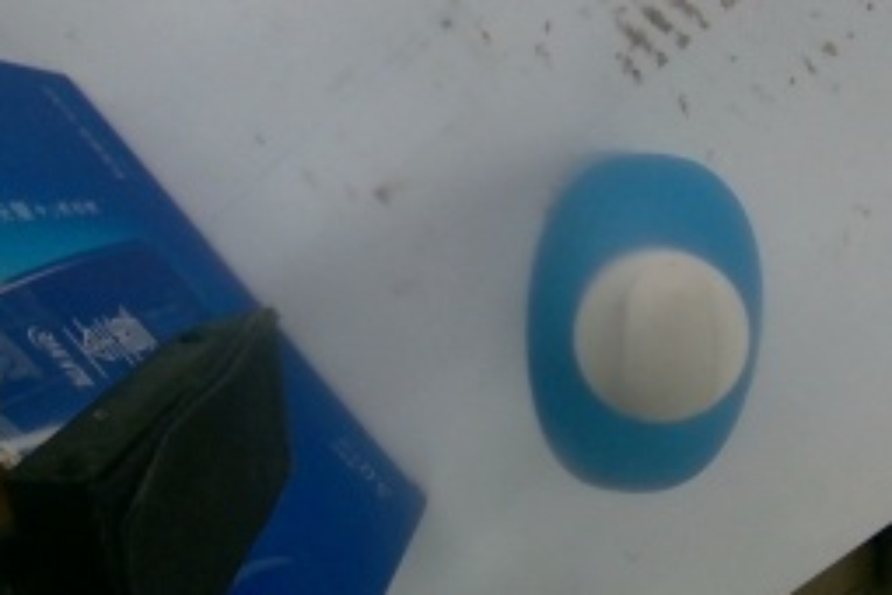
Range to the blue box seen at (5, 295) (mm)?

~207 millimeters.

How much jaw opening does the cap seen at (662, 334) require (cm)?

~3.2 centimeters.

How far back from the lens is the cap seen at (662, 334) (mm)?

~138 millimeters.

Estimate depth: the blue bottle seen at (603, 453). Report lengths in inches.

~6.7 inches.

